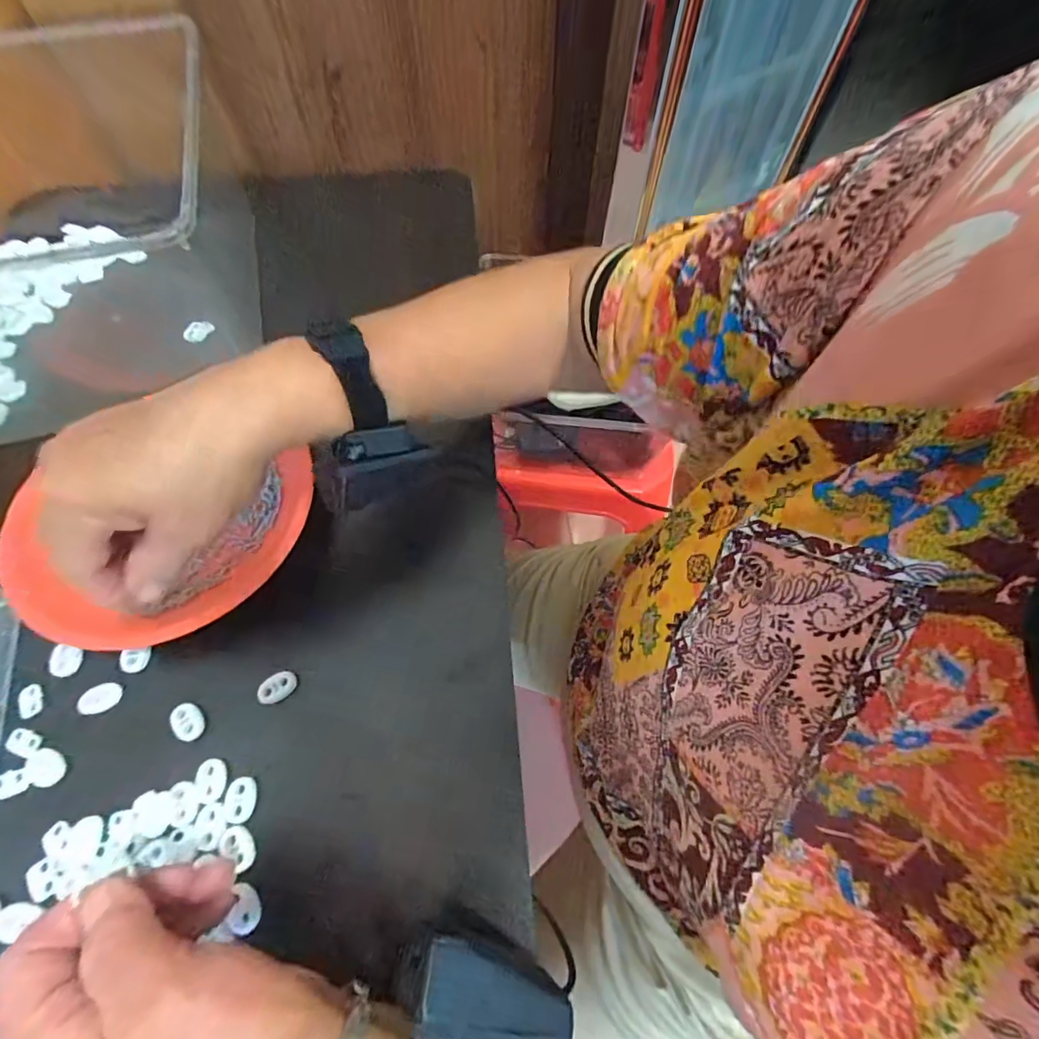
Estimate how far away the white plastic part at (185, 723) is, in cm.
28.6
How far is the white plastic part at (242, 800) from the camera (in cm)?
26.9
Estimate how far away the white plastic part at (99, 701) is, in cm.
28.9
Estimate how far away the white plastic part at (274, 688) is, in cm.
29.5
